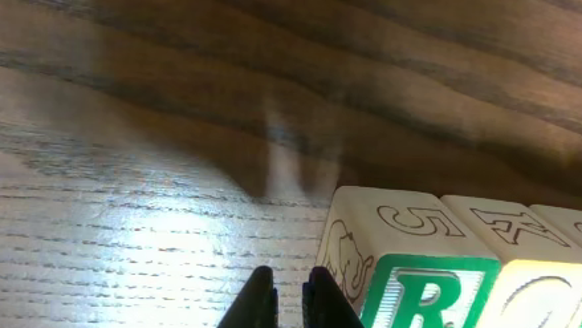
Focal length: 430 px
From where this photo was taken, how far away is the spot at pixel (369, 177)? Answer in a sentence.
In this image, the depth of the spot at pixel (369, 177) is roughly 0.115 meters.
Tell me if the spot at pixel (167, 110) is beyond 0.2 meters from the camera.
no
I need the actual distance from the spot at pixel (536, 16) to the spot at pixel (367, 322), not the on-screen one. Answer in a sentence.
Between the spot at pixel (536, 16) and the spot at pixel (367, 322), the distance is 0.084 meters.
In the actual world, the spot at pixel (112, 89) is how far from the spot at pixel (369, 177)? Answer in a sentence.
The distance of the spot at pixel (112, 89) from the spot at pixel (369, 177) is about 0.067 meters.
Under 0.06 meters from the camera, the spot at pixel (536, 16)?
no
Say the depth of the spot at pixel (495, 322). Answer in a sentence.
Judging by eye, the spot at pixel (495, 322) is 0.102 meters from the camera.
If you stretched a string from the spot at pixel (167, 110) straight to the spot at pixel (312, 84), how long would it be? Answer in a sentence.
The spot at pixel (312, 84) lies at a distance from the spot at pixel (167, 110) of about 0.034 meters.
